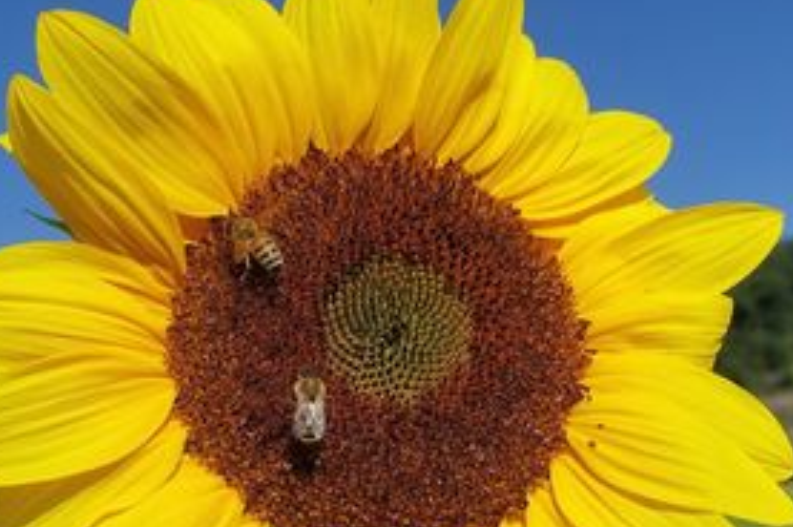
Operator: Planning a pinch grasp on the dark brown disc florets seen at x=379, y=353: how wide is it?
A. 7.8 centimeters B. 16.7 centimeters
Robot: A.
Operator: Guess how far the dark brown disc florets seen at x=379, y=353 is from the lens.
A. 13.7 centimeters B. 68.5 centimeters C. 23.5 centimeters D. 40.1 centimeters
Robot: D.
